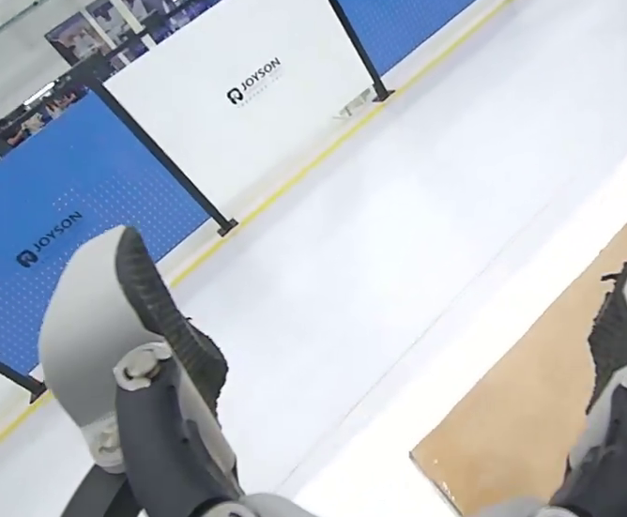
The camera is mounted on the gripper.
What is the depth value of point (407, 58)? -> 319.0 centimeters from the camera.
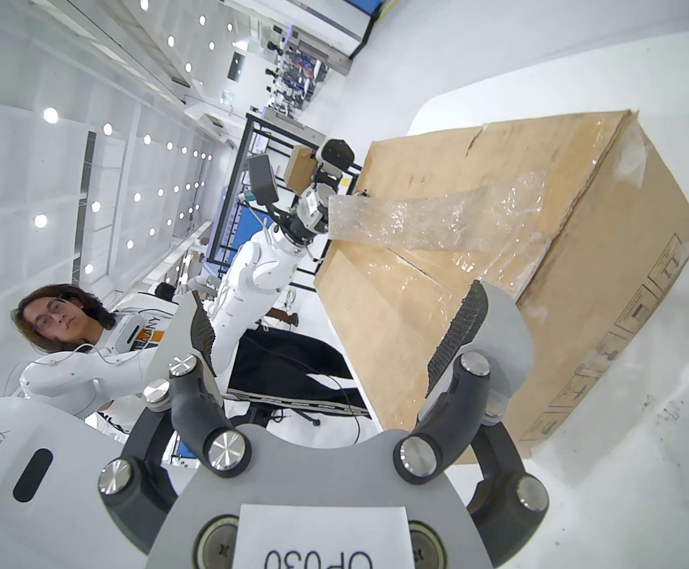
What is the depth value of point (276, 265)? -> 48.5 centimeters from the camera.
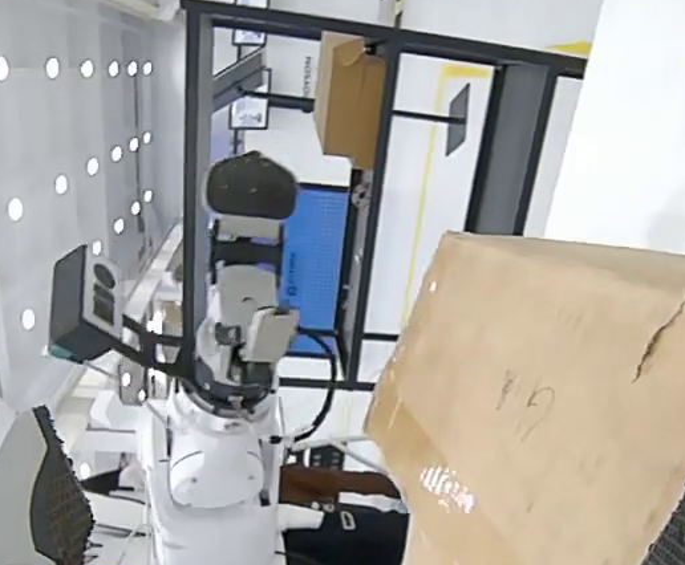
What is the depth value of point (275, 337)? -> 40.6 centimeters from the camera.
